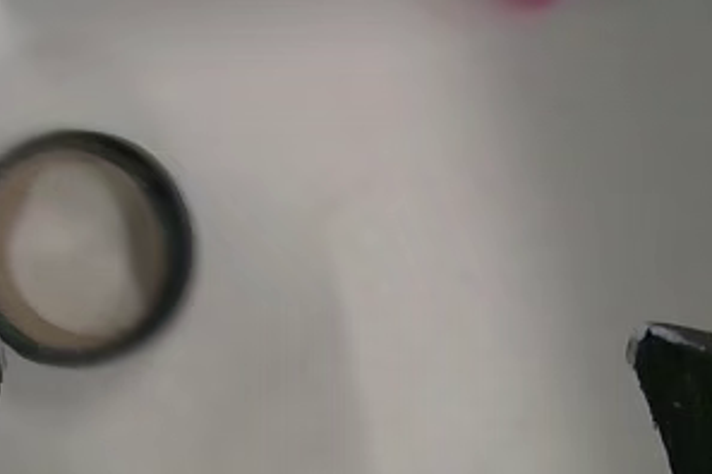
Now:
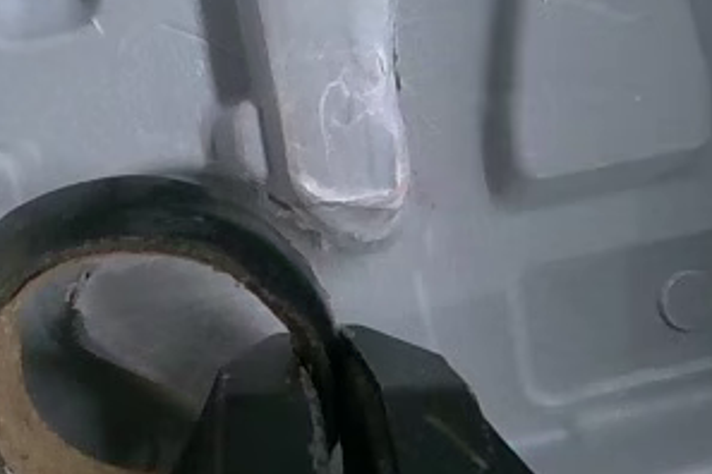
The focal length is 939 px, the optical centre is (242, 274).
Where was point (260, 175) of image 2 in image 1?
out of view
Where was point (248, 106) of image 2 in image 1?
out of view
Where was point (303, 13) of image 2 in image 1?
out of view
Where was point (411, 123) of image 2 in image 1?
out of view
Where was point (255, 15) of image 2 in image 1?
out of view
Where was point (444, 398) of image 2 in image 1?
on the gripper
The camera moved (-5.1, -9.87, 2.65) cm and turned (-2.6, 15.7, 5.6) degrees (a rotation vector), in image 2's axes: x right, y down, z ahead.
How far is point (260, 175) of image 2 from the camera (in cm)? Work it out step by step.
Match in image 1: out of view, so can't triangulate
Estimated depth ≈ 10.5 cm
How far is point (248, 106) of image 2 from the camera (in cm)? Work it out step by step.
Match in image 1: out of view, so can't triangulate
Estimated depth ≈ 10.4 cm
